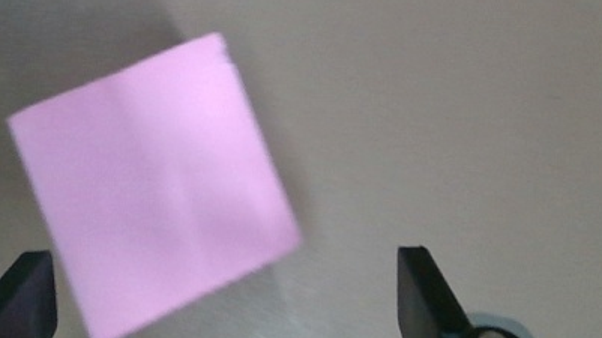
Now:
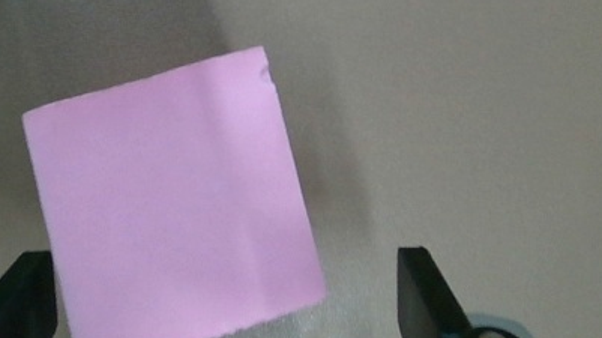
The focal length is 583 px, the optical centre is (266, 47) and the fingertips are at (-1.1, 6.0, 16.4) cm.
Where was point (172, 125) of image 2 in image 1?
[148, 110]
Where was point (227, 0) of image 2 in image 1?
out of view
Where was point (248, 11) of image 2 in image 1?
[198, 5]
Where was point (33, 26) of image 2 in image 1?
out of view
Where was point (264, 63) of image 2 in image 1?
[224, 46]
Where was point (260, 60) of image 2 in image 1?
[219, 44]
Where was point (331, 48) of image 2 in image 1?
[279, 30]
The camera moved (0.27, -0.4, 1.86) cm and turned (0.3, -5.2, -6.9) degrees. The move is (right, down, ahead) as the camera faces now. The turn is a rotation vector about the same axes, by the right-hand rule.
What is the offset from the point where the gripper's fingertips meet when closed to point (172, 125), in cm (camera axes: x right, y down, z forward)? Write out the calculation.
Match in image 1: (148, 110)
Lens distortion: small
Without the rotation = (148, 110) rotated by (-0.3, 5.2, 6.9) degrees = (195, 101)
Parallax in y = 101 - 125 = -24 px
Pixels from centre = 101 - 47 = 54 px
Depth = (focal length * move down - pixels from centre * move ahead) / parallax = (583 * (-0.4) - 54 * 1.86) / (-24) = (-233.2 - 100.44) / (-24) = -333.64 / (-24) = 13.9 cm
Right of the camera = (x - centre x) * depth / focal length = (172 - 266) * 13.9 / 583 = -2.2 cm
Down from the camera = (y - centre y) * depth / focal length = (125 - 47) * 13.9 / 583 = 1.9 cm
Offset = (right, down, depth) - fingertips = (-2.2, 1.9, 13.9) - (-1.1, 6.0, 16.4) = (-1.1, -4.1, -2.5) cm
Would the fingertips close on that exact spot? no
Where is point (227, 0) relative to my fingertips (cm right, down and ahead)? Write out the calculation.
Match in image 1: out of view, so can't triangulate
Depth by eye: about 20.5 cm
Right of the camera = (x - centre x) * depth / focal length = (227 - 266) * 20.5 / 583 = -1.4 cm
Down from the camera = (y - centre y) * depth / focal length = (0 - 47) * 20.5 / 583 = -1.7 cm
Offset = (right, down, depth) - fingertips = (-1.4, -1.7, 20.5) - (-1.1, 6.0, 16.4) = (-0.3, -7.7, 4.1) cm
Would the fingertips close on that exact spot? no
